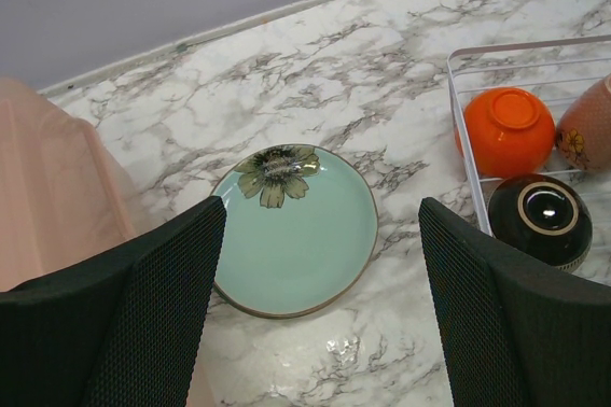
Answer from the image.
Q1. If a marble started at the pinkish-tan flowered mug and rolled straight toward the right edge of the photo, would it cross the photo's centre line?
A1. no

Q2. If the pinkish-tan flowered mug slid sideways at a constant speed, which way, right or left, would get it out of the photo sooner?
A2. right

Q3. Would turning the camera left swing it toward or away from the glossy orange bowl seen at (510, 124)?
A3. away from

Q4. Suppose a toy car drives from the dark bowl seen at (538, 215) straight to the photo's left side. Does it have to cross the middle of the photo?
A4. yes

